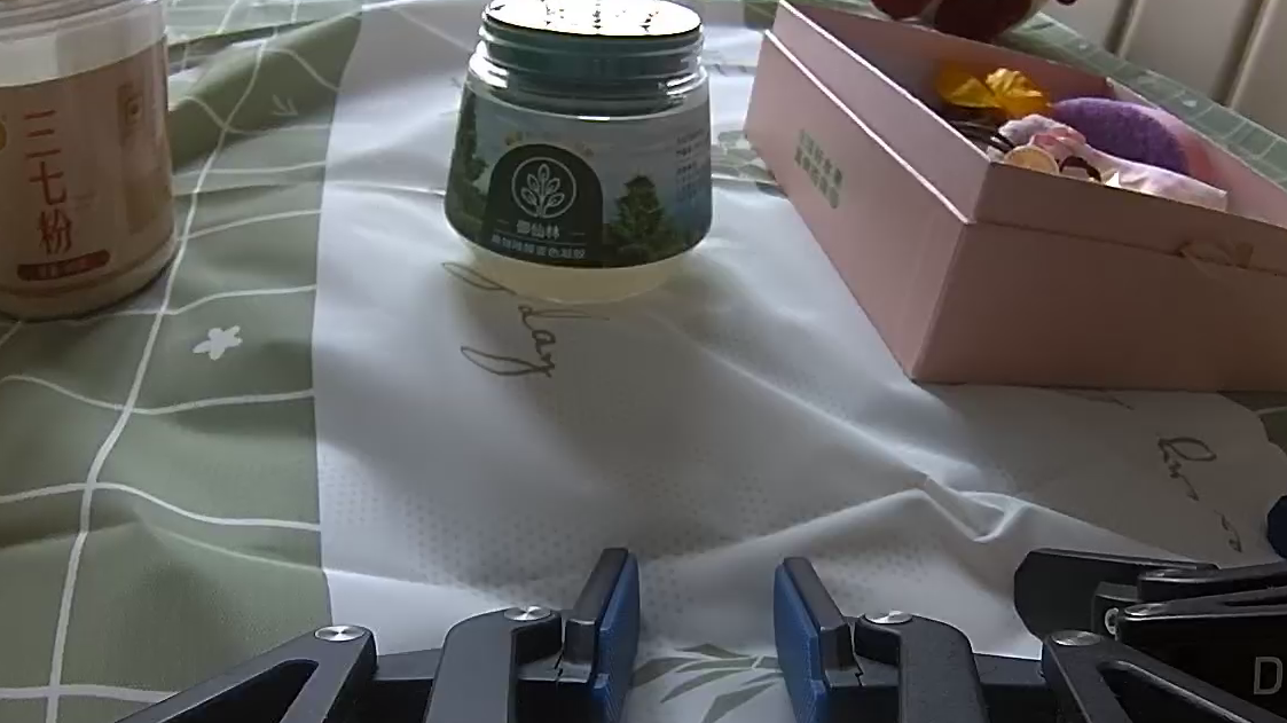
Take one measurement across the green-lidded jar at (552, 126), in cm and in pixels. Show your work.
Physical size ≈ 7.5 cm
Opposite edges: (458, 119), (710, 139)
Apparent size = √((710 − 458)² + (139 − 119)²) = 253 px
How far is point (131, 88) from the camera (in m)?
0.182
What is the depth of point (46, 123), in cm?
16.7
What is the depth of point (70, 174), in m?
0.178
